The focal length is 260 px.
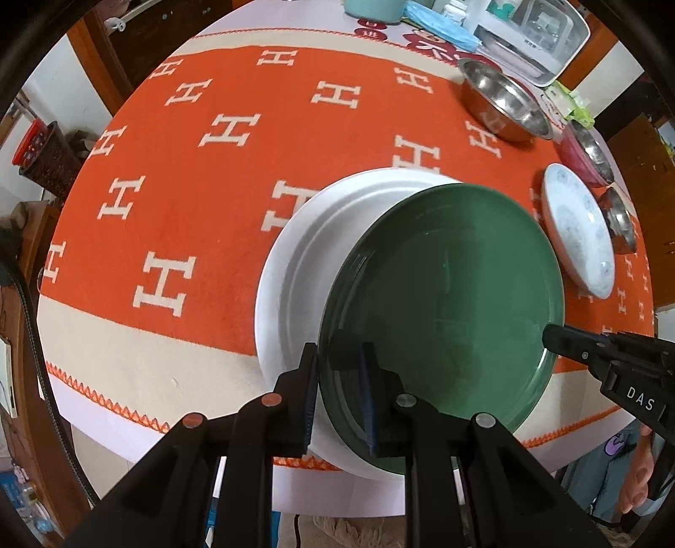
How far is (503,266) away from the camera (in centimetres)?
13.9

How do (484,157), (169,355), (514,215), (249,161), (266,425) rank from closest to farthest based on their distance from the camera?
1. (266,425)
2. (514,215)
3. (169,355)
4. (249,161)
5. (484,157)

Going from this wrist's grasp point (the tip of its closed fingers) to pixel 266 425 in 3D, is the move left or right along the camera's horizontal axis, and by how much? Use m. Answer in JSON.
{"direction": "left", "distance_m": 0.020}

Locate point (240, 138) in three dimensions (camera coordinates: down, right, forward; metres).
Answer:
(-0.131, -0.085, 0.193)

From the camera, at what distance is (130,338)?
0.147 m

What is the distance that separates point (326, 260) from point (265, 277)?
0.042 m

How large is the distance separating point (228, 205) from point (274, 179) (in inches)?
1.62

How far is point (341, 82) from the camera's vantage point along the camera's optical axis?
8.84 inches

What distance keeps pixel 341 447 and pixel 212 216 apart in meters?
0.183

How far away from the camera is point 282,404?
2.98 inches

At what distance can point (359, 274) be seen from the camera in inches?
4.82

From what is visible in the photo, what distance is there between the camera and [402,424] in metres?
0.070

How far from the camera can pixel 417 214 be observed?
0.411 ft

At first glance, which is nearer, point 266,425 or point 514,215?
point 266,425

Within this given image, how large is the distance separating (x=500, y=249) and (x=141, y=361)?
0.258 meters

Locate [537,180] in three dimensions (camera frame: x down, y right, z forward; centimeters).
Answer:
(-13.5, 25.8, 23.8)

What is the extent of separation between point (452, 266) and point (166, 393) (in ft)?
0.675

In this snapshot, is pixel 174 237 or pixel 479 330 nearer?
pixel 479 330

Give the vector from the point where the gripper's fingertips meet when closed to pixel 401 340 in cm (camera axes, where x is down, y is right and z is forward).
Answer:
(-0.5, 3.6, 0.3)

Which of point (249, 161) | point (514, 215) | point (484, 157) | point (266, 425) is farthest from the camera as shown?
point (484, 157)

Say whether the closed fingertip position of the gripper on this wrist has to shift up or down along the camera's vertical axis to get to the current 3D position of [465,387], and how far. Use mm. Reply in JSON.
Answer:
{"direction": "down", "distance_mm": 30}

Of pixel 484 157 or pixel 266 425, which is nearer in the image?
pixel 266 425

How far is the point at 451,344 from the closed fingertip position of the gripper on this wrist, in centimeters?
6.9

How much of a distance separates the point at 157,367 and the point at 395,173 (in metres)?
0.227

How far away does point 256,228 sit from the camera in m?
0.177

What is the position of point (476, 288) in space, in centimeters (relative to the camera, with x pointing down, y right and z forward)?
(0.2, 8.5, 14.0)

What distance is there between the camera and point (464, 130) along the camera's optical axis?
0.764ft
